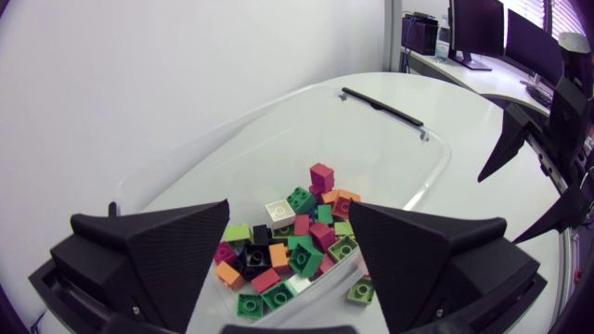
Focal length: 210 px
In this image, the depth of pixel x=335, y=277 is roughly 9.2 centimetres.
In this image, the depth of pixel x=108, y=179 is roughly 28.9 centimetres.
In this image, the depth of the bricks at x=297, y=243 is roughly 22.9 centimetres.
